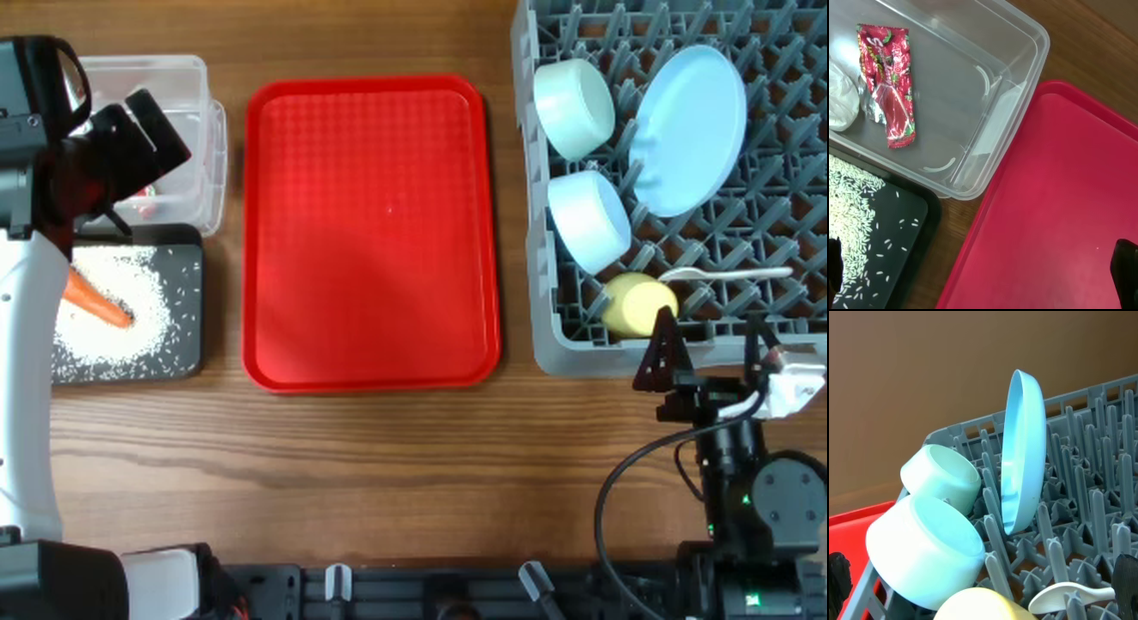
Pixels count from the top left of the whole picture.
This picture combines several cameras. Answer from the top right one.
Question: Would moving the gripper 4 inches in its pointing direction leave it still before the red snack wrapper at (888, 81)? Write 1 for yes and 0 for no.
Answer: 1

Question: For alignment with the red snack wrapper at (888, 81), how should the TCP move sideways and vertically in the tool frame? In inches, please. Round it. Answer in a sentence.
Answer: Adjust 4 inches left and 0 inches up.

